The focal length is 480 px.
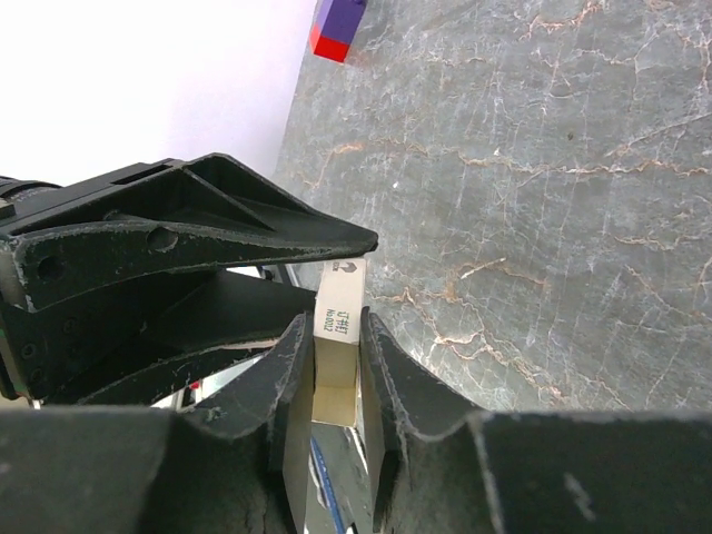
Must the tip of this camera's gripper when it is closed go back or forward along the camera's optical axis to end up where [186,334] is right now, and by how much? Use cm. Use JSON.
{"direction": "forward", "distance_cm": 3.8}

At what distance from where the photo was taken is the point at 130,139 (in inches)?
26.95

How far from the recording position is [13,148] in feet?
2.107

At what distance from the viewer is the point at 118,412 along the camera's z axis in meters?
0.034

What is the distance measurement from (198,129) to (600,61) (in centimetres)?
62.4

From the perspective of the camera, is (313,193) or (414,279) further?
(313,193)

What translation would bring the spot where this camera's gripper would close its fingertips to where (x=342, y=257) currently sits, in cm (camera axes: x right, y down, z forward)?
(0.1, -2.1, 2.7)

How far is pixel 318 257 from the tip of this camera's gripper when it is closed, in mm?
33

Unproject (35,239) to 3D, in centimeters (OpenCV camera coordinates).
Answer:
(-8.7, -0.7, 12.7)

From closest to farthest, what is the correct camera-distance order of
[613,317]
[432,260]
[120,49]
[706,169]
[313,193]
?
[706,169]
[613,317]
[432,260]
[313,193]
[120,49]

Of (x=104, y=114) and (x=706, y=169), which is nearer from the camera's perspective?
(x=706, y=169)

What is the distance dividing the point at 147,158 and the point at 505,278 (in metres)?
0.632

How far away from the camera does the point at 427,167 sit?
0.302 m

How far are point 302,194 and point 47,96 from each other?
1.275 feet

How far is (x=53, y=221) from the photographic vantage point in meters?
0.138

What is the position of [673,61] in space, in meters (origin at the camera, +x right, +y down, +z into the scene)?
(0.108, -0.070, 0.165)

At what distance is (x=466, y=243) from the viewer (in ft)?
0.843

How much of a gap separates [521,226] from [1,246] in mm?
195

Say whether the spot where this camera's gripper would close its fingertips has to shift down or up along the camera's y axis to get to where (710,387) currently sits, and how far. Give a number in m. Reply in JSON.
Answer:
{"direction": "down", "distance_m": 0.018}

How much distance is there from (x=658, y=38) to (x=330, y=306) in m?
0.148

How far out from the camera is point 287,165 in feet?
2.054

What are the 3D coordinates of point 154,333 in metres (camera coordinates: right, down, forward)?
(-0.080, 0.026, 0.187)

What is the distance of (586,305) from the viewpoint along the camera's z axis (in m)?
0.183

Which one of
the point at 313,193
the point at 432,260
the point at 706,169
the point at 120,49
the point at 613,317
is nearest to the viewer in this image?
the point at 706,169

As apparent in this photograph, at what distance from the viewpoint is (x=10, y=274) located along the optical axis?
12.8cm

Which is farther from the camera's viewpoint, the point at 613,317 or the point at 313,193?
the point at 313,193

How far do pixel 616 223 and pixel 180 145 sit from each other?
2.174 feet
